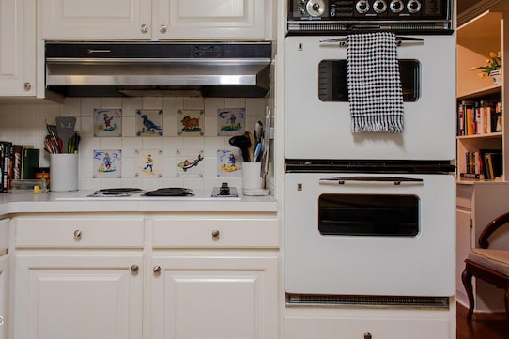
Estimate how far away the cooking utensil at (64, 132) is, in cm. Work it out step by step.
Edges: (65, 116), (65, 153)
Actual size ≈ 19.0 cm
Apparent size = 153 − 116 = 37 px
Focal length ≈ 400 px
Distance from the camera = focal length × actual size ÷ apparent size = 400 × 19.0 ÷ 37 = 205.4 cm
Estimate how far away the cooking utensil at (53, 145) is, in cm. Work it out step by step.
Edges: (52, 133), (52, 154)
Actual size ≈ 10.5 cm
Apparent size = 154 − 133 = 21 px
Distance from the camera = focal length × actual size ÷ apparent size = 400 × 10.5 ÷ 21 = 200.0 cm
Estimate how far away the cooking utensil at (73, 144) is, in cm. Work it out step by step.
Edges: (76, 132), (71, 153)
Actual size ≈ 11.4 cm
Apparent size = √((76 − 71)² + (153 − 132)²) = 22 px
Distance from the camera = focal length × actual size ÷ apparent size = 400 × 11.4 ÷ 22 = 207.3 cm
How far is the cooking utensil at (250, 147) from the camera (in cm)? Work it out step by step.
Edges: (249, 131), (252, 162)
Actual size ≈ 15.2 cm
Apparent size = √((252 − 249)² + (162 − 131)²) = 31 px
Distance from the camera = focal length × actual size ÷ apparent size = 400 × 15.2 ÷ 31 = 196.1 cm
